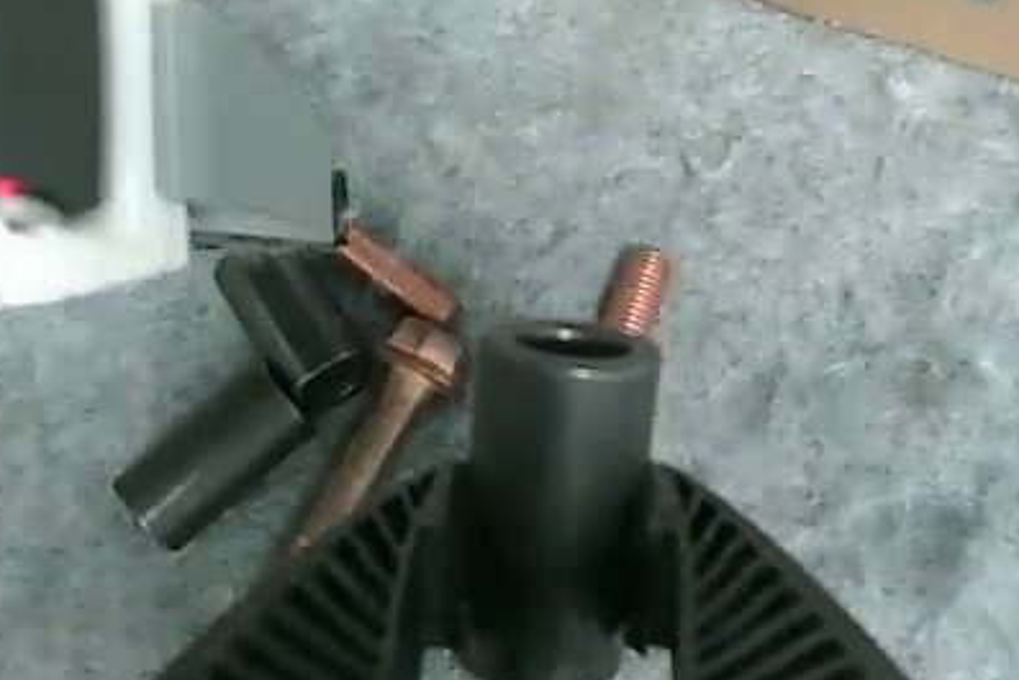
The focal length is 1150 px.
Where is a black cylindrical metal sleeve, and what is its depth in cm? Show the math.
Position in the image: (553, 483)
Opposite edges: (455, 494), (643, 521)
Apparent size = sqrt((643 - 455)^2 + (521 - 494)^2) = 190 px
Physical size ≈ 2.0 cm
Depth = focal length * physical size / apparent size = 1150 * 2.0 / 190 = 12.1 cm
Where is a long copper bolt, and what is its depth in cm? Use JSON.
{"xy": [632, 306], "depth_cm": 22.3}
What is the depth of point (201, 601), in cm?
21.2
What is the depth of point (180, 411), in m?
0.23
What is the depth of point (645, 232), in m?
0.24
